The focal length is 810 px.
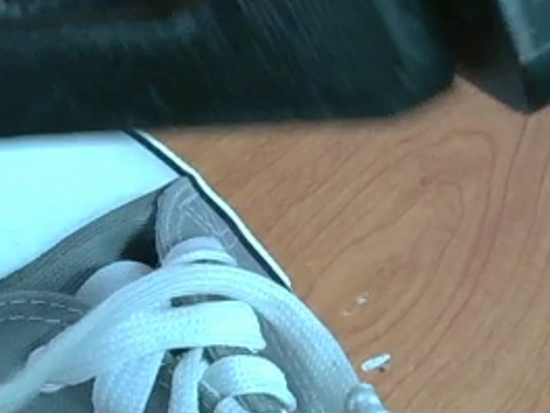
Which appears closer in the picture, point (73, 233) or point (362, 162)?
point (73, 233)

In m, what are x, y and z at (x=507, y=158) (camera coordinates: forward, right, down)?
(0.296, 0.087, -0.018)

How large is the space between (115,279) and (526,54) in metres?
0.14

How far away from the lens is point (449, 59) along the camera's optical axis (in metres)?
0.06

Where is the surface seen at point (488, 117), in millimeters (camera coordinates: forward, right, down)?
(303, 82, -34)

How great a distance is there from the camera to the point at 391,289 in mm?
253

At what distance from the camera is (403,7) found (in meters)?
0.06

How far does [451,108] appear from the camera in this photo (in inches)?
11.70

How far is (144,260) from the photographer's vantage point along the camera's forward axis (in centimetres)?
18.6

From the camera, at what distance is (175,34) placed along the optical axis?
0.213 ft

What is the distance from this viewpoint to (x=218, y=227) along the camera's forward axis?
205 mm

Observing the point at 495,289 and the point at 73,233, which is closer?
the point at 73,233

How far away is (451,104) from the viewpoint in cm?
29.8

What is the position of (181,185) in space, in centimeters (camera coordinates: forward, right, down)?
(20.3, -2.2, -0.5)

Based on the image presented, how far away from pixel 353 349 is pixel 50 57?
18.4 centimetres

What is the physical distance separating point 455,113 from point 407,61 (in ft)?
0.80

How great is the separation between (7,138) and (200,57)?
20mm

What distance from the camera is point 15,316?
0.17 m

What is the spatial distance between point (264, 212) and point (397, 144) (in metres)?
0.06
